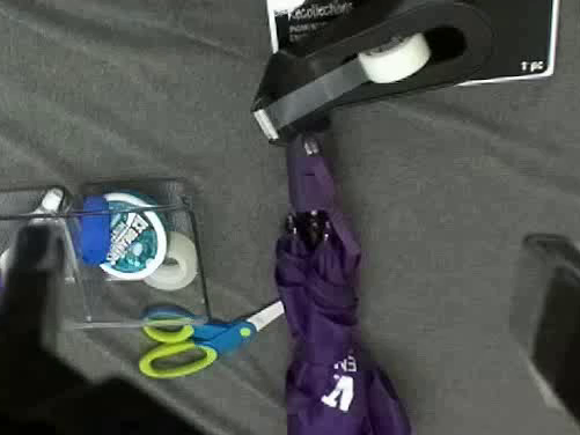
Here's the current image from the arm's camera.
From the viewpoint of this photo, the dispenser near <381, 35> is 567mm away.
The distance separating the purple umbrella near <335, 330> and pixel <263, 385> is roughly 145mm.
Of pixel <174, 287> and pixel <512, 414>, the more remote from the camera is pixel <512, 414>.
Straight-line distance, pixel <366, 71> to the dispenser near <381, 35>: 27mm.
